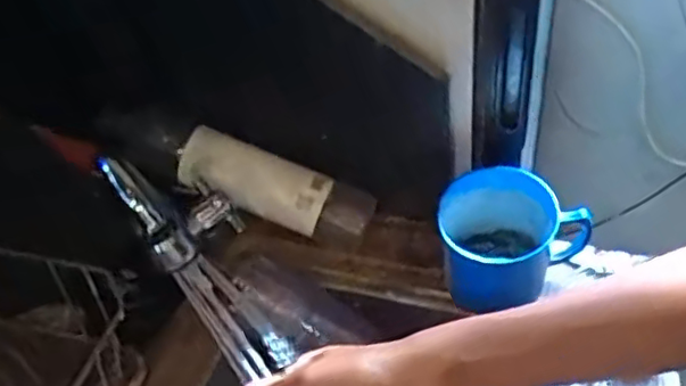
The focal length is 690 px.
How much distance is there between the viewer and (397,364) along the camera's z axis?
47.2 centimetres

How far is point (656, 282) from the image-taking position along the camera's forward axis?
441 millimetres

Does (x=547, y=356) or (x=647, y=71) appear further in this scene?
(x=647, y=71)

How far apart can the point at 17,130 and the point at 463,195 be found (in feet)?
1.544

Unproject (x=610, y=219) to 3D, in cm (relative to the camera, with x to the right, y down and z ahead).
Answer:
(61.4, 5.7, 151.0)

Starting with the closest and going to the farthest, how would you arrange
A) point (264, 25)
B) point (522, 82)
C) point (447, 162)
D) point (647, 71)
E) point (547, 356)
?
point (547, 356)
point (522, 82)
point (447, 162)
point (264, 25)
point (647, 71)

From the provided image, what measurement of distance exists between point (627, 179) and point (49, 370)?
1.249 metres

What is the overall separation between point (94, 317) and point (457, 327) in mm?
386

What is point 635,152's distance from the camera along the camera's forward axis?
4.765 ft

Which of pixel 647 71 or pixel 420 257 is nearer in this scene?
pixel 420 257

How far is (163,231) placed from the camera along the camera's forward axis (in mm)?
482

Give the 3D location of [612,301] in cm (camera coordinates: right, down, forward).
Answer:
(18.5, 7.3, 44.5)

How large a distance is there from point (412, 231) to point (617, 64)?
0.785 m

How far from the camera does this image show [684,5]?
3.716ft

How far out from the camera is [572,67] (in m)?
1.253

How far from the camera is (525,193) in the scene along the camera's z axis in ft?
2.193

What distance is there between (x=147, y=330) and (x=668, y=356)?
0.474m

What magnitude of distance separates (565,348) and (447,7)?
0.991 feet

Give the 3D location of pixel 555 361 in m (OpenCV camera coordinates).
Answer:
(0.146, 0.116, 0.450)

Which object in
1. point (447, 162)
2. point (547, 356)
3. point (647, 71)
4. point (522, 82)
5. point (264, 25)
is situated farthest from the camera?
point (647, 71)

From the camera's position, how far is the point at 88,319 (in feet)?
2.296

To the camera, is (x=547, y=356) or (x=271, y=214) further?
(x=271, y=214)

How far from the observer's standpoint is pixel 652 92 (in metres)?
1.225
